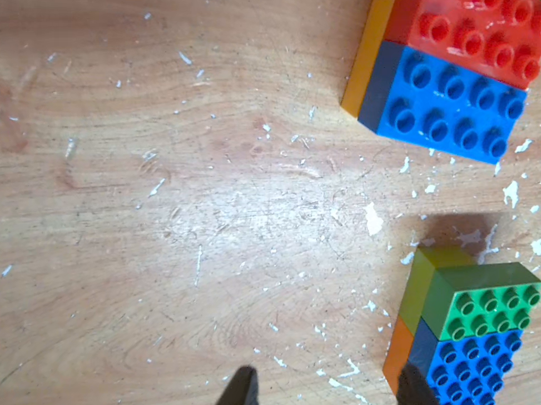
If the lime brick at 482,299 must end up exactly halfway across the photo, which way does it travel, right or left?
Left.
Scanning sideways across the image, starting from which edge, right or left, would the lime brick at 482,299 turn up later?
Left.
